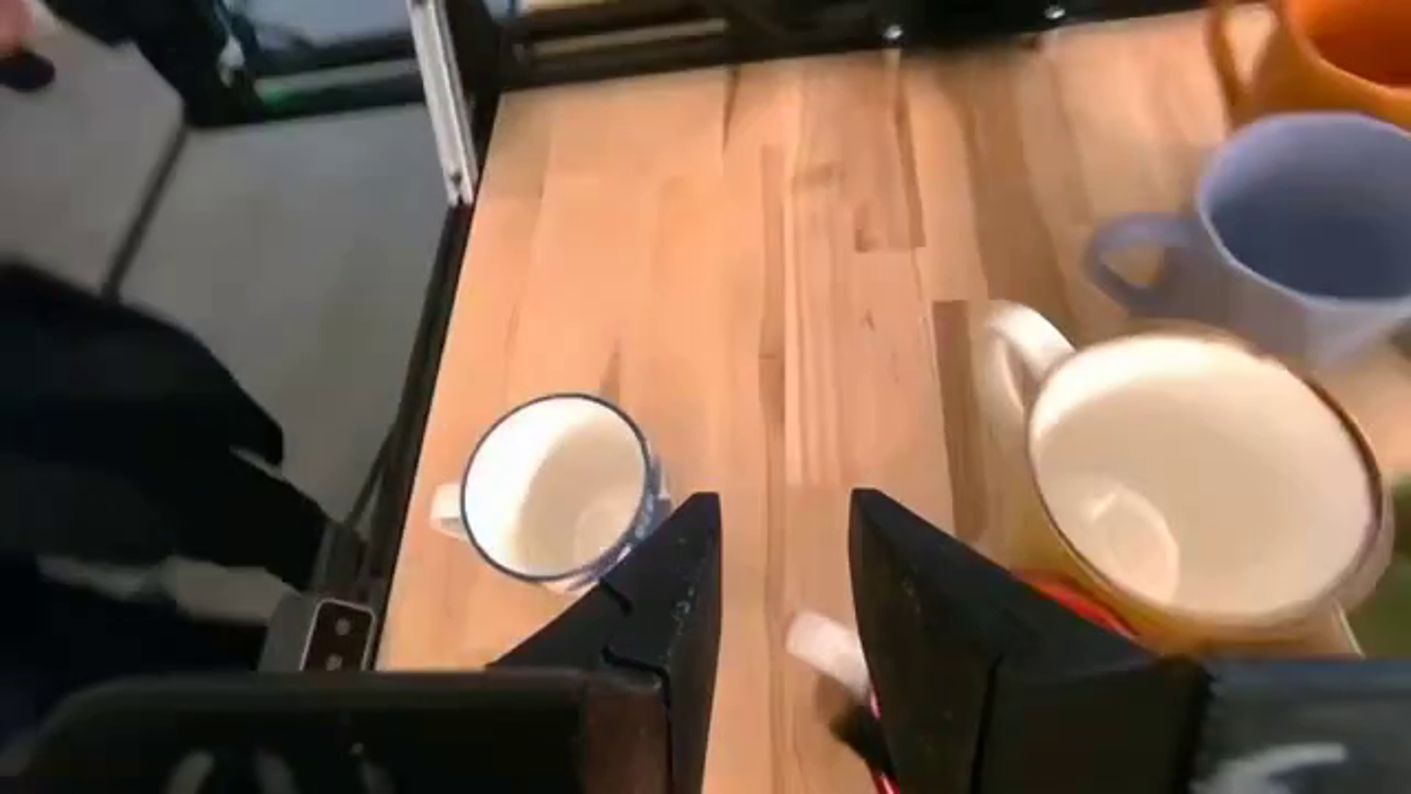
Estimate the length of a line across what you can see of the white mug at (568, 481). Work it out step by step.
True size ~ 8.2 cm
Endpoints: (488, 561), (629, 421)
Apparent size = sqrt((629 - 488)**2 + (561 - 421)**2) = 199 px
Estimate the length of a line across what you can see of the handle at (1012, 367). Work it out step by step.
True size ~ 4.0 cm
Endpoints: (990, 409), (1040, 316)
Apparent size = sqrt((1040 - 990)**2 + (409 - 316)**2) = 106 px
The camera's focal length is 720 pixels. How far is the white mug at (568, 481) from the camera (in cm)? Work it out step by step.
Distance from the camera = focal length * true size / apparent size = 720 * 8.2 / 199 = 29.7 cm
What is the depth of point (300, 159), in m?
1.855
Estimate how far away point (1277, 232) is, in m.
0.295
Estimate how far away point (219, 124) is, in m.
0.614
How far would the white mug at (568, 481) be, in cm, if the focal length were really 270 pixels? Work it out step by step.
Distance from the camera = focal length * true size / apparent size = 270 * 8.2 / 199 = 11.1 cm
